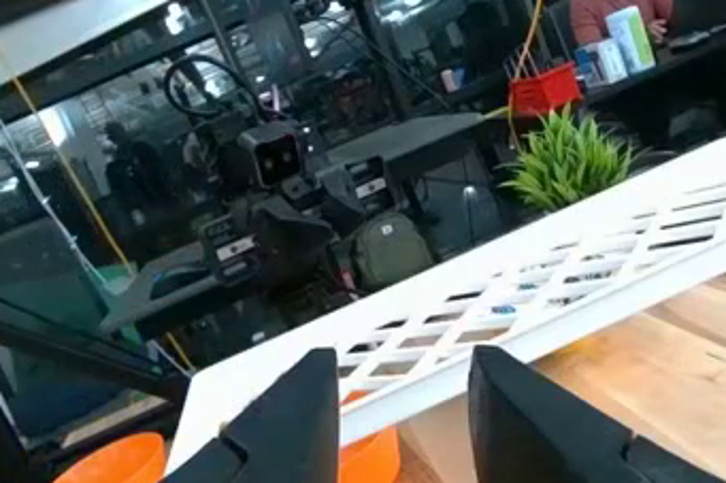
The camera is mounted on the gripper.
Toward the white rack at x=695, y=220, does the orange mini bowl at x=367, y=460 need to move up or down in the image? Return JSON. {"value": "up"}
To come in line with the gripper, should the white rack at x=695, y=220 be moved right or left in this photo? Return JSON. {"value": "left"}
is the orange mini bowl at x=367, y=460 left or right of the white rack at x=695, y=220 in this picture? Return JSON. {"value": "left"}
